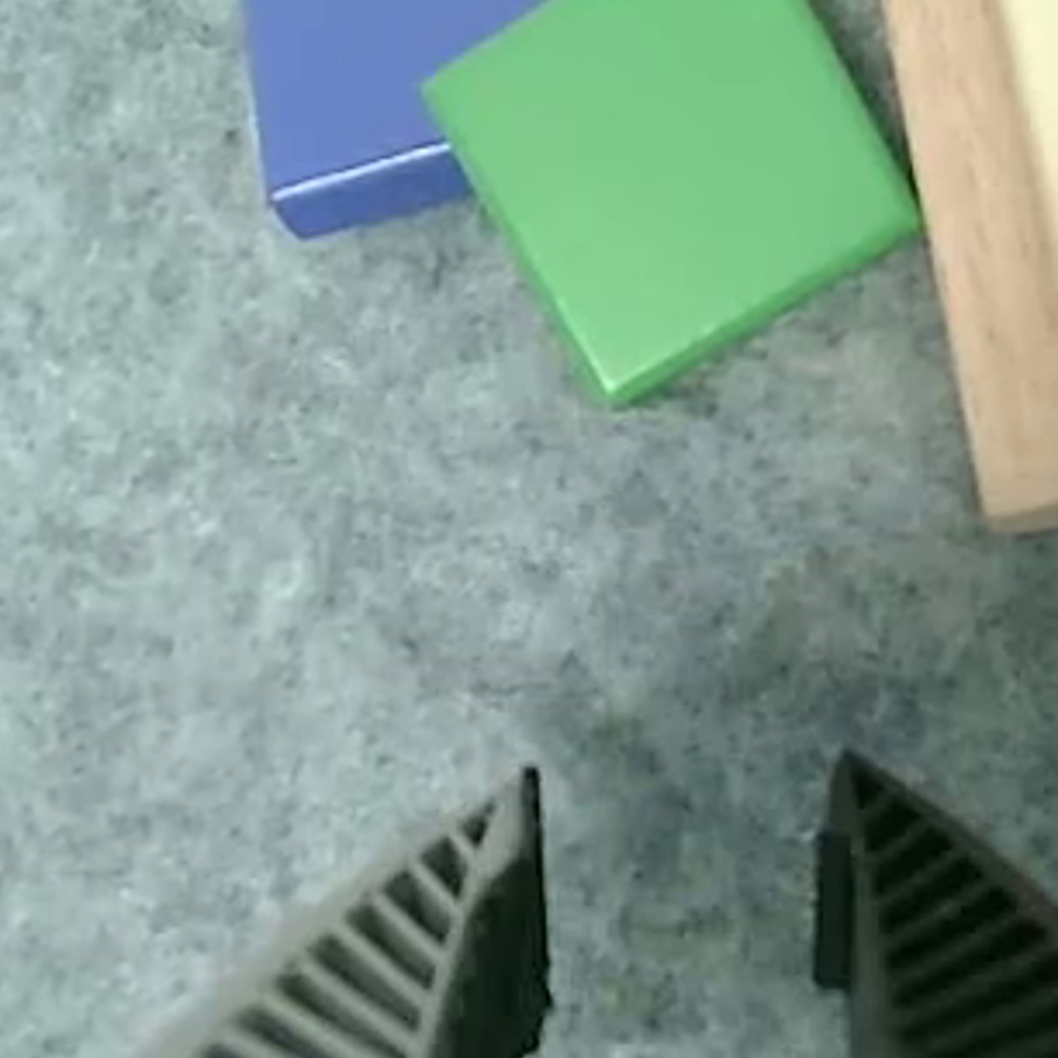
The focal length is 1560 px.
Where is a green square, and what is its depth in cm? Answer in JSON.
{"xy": [669, 143], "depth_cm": 14.3}
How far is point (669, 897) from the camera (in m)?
0.146
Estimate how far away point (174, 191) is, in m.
0.169
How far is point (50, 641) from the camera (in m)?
0.166
